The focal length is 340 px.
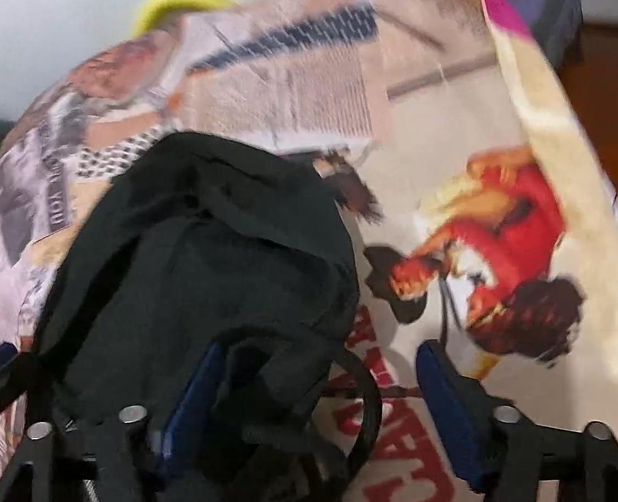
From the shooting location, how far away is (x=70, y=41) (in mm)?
821

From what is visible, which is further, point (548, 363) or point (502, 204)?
point (502, 204)

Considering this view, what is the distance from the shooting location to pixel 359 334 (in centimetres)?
19.4

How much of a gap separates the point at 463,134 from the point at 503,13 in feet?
0.67

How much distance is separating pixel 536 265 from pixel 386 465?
167 mm

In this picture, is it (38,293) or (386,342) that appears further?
(38,293)

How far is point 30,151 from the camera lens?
33.4 centimetres

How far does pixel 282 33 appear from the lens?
0.29 meters

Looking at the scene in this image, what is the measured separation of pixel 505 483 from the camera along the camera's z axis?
0.05 metres

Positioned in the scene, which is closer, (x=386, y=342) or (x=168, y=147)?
(x=386, y=342)

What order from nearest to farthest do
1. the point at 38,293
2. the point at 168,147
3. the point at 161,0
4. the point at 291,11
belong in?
the point at 168,147
the point at 38,293
the point at 291,11
the point at 161,0

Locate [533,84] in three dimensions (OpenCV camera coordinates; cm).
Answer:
(23.4, -17.7, 27.1)

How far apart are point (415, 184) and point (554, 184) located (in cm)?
12.2

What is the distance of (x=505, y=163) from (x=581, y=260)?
3.97 inches

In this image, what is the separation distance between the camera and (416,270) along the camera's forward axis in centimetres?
21.8

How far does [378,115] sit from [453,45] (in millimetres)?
122

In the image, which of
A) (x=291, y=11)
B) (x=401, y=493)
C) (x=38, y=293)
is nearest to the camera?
(x=401, y=493)

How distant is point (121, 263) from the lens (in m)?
0.18

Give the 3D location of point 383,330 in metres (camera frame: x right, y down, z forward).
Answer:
(0.044, 0.047, 0.195)

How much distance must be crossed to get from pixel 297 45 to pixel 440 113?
0.15 meters

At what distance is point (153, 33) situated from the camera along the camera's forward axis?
1.216 feet

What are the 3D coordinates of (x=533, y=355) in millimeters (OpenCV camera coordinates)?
(138, 63, 171)

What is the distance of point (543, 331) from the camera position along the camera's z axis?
6.97 inches
